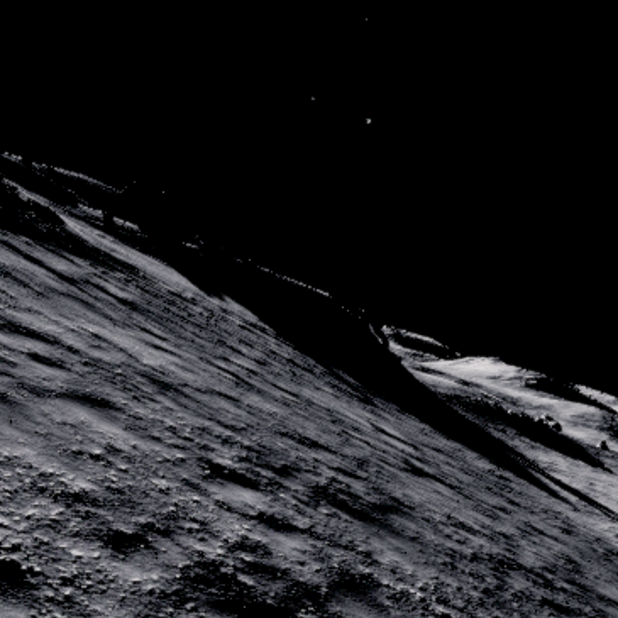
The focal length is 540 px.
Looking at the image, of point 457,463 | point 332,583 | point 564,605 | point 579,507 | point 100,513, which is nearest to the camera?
point 100,513

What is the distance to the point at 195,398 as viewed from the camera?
9.75 m

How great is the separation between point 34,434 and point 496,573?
25.8 feet

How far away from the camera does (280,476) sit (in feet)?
26.5

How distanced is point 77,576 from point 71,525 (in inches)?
25.4

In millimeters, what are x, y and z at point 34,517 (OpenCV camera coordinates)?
(-2258, 1713, 4072)

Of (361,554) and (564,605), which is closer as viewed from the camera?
(361,554)

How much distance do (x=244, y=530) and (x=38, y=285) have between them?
8193mm

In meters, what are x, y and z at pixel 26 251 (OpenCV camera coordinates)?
(-7.57, -1.46, 14.33)

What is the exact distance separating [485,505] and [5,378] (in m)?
12.3

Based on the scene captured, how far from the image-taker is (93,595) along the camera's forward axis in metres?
3.56

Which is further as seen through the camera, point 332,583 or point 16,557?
point 332,583

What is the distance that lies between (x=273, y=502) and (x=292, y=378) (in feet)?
35.3

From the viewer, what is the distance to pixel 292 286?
142 ft

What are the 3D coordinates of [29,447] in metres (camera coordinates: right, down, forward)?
(-2.81, 1.40, 5.09)

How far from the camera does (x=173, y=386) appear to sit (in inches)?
384

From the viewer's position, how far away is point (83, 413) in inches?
258

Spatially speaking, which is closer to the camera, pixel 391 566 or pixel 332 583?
pixel 332 583

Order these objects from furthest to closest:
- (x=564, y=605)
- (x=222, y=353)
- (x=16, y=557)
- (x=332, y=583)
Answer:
(x=222, y=353), (x=564, y=605), (x=332, y=583), (x=16, y=557)

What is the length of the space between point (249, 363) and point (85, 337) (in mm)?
6956

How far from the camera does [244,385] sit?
42.8 feet

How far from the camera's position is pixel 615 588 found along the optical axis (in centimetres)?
1269

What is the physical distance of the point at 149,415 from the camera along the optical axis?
7698 mm
